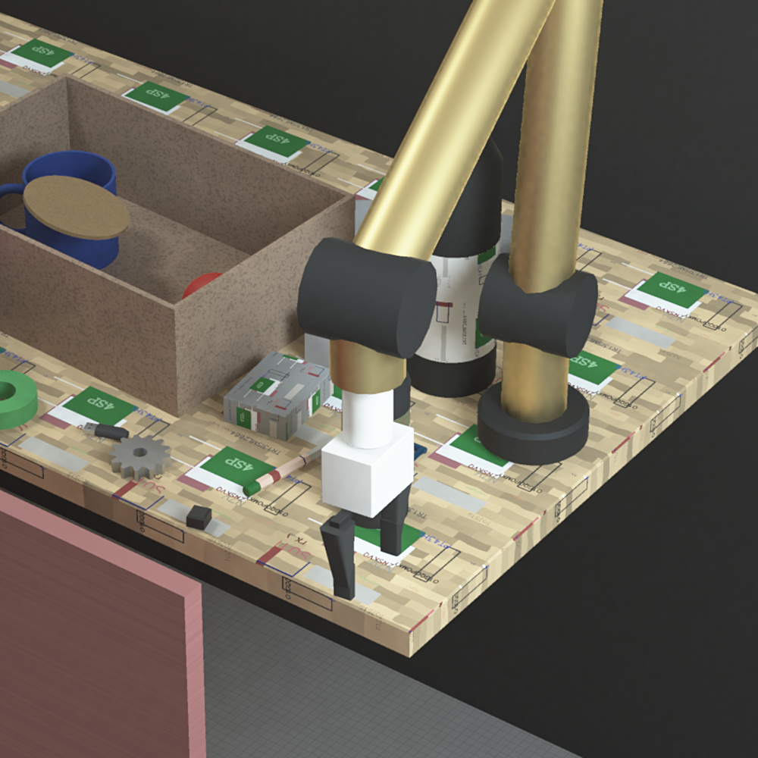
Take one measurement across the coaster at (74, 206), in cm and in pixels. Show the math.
Physical span ≈ 10.4 cm
Endpoints: (24, 190), (127, 224)
Apparent span = sqrt((127 - 24)^2 + (224 - 190)^2) = 108 px
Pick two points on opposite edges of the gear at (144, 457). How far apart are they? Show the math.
Physical span ≈ 5.5 cm
Endpoints: (109, 459), (170, 456)
Apparent span = sqrt((170 - 109)^2 + (459 - 456)^2) = 61 px
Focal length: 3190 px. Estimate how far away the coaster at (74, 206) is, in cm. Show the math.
Distance from the camera = focal length * physical span / apparent span = 3190 * 10.4 / 108 = 307.2 cm
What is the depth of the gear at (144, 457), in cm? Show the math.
Distance from the camera = focal length * physical span / apparent span = 3190 * 5.5 / 61 = 287.6 cm
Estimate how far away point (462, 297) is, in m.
2.92
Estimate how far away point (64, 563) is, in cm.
241.9
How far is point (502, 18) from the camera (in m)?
2.56
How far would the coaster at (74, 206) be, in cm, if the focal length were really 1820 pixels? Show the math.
Distance from the camera = focal length * physical span / apparent span = 1820 * 10.4 / 108 = 175.3 cm
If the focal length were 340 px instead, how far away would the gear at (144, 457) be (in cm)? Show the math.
Distance from the camera = focal length * physical span / apparent span = 340 * 5.5 / 61 = 30.7 cm
